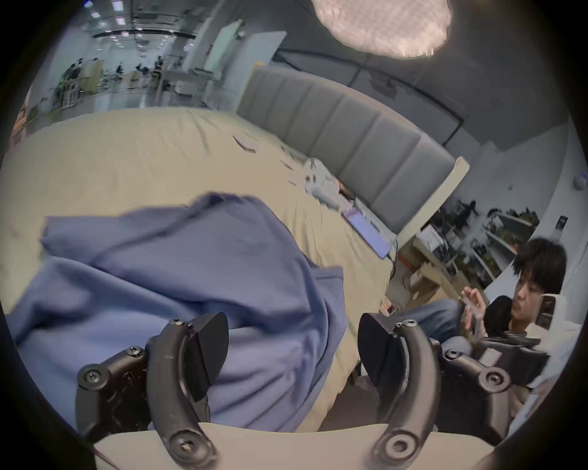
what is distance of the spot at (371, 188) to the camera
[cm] 57.1
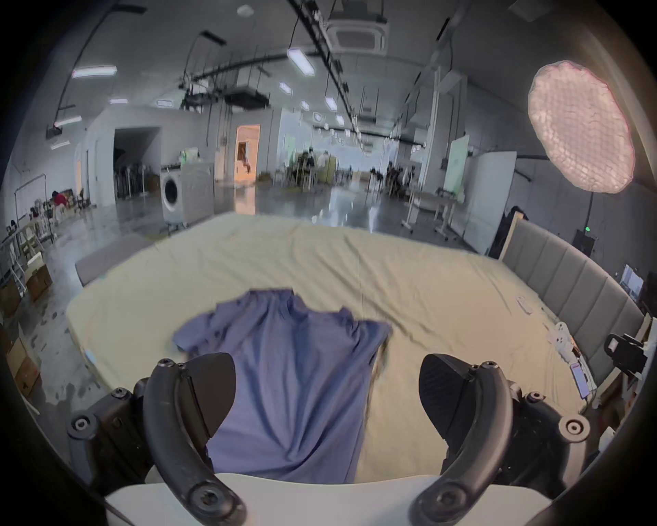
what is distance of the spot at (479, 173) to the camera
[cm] 276.0
